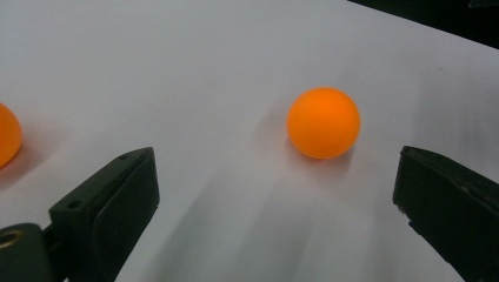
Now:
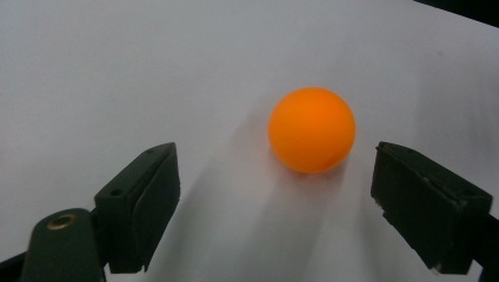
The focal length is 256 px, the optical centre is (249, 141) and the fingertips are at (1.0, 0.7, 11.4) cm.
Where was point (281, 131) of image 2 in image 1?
[299, 121]
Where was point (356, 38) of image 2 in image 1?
[363, 53]
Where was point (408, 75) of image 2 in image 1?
[410, 86]
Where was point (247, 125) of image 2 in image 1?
[267, 122]
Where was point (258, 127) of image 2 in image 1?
[276, 124]
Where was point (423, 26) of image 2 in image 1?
[424, 44]
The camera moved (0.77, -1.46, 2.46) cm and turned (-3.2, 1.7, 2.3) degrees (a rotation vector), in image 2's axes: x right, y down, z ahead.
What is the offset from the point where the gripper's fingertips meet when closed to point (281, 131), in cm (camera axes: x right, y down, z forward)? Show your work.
Same point in image 1: (299, 121)
Lens distortion: small
Corrected for the turn = (299, 121) rotated by (3.2, -1.7, -2.3) degrees = (290, 105)
Parallax in y = 105 - 131 = -26 px
Pixels from centre = 105 - 141 = -36 px
Depth = (focal length * move down - pixels from centre * move ahead) / parallax = (256 * (-1.46) - (-36) * 2.46) / (-26) = (-373.76 - (-88.56)) / (-26) = -285.2 / (-26) = 11.0 cm
Right of the camera = (x - centre x) * depth / focal length = (281 - 249) * 11.0 / 256 = 1.4 cm
Down from the camera = (y - centre y) * depth / focal length = (131 - 141) * 11.0 / 256 = -0.4 cm
From the fingertips = (right, down, depth) - fingertips = (1.4, -0.4, 11.0) - (1.0, 0.7, 11.4) = (0.4, -1.1, -0.4) cm
Is that point where the fingertips would close? maybe
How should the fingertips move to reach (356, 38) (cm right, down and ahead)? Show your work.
Same point in image 1: (363, 53)
Lens distortion: small
Corrected for the turn = (363, 53) rotated by (3.2, -1.7, -2.3) degrees = (352, 33)
Parallax in y = 33 - 38 = -5 px, too small to triangulate
Depth by eye ≈ 21.1 cm
Right of the camera = (x - centre x) * depth / focal length = (356 - 249) * 21.1 / 256 = 8.8 cm
Down from the camera = (y - centre y) * depth / focal length = (38 - 141) * 21.1 / 256 = -8.5 cm
From the fingertips = (right, down, depth) - fingertips = (8.8, -8.5, 21.1) - (1.0, 0.7, 11.4) = (7.8, -9.2, 9.7) cm
Is that point where the fingertips would close? no
